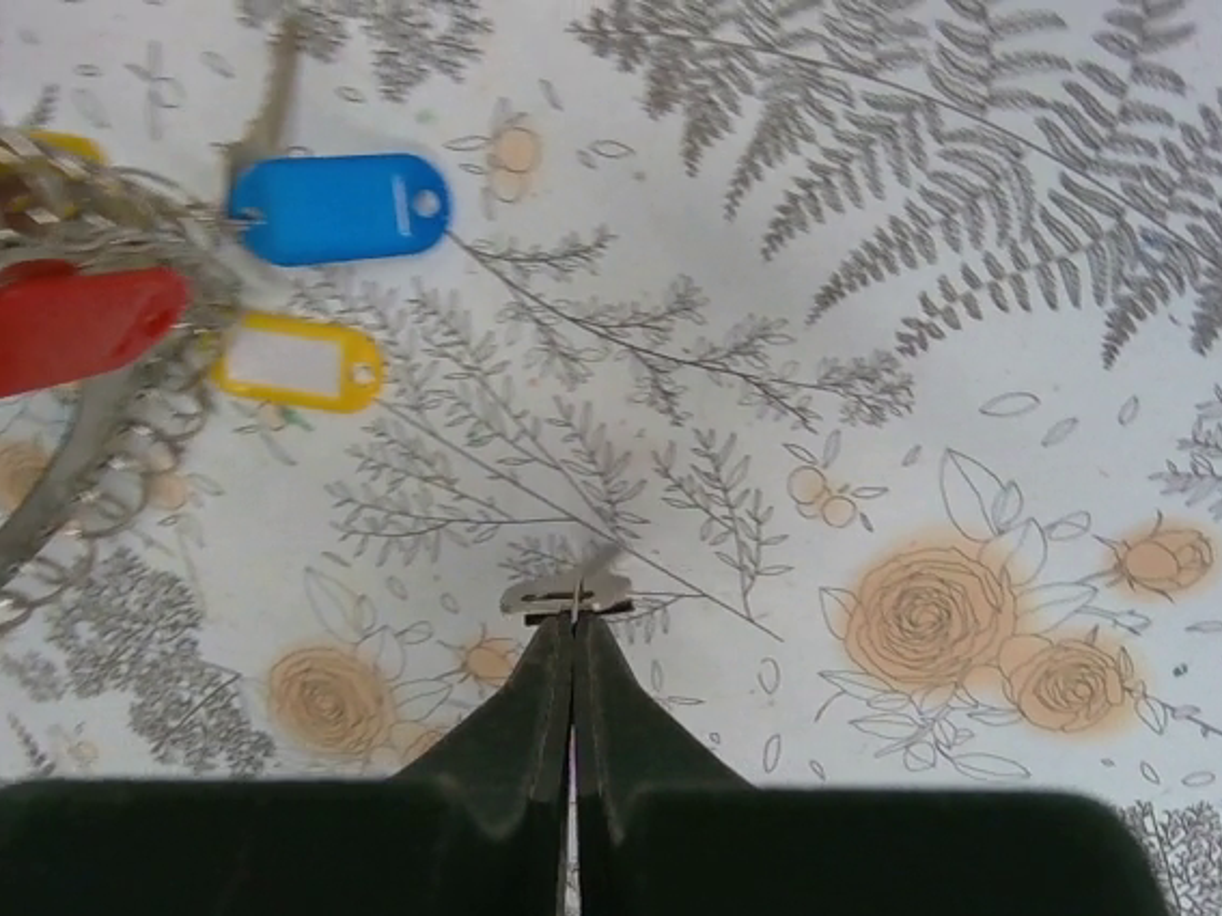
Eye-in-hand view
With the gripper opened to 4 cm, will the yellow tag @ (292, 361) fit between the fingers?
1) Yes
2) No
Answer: 1)
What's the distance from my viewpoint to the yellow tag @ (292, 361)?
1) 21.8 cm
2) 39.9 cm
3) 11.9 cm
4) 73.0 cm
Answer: 1)
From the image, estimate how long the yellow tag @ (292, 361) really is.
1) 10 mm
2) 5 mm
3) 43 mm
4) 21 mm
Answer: 3)
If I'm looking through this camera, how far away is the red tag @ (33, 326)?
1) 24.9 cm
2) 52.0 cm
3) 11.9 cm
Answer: 3)
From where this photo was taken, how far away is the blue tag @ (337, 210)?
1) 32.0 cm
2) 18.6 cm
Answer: 2)
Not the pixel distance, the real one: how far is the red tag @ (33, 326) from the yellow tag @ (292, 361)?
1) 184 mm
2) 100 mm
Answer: 2)
